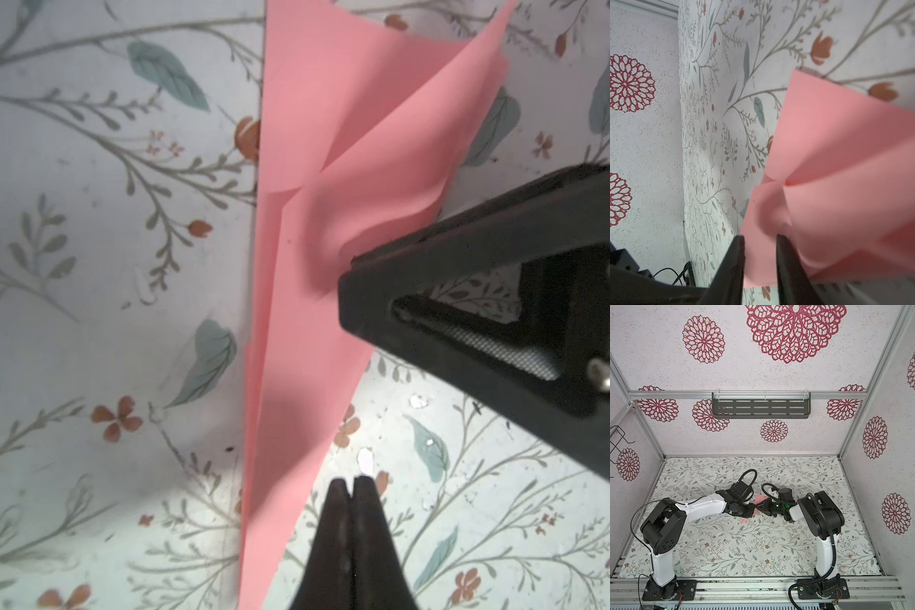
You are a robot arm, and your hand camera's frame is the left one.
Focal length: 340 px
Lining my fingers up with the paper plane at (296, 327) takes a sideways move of 1.8 cm left.
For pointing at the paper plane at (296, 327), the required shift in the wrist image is up.
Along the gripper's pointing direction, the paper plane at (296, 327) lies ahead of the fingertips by 3.8 cm.
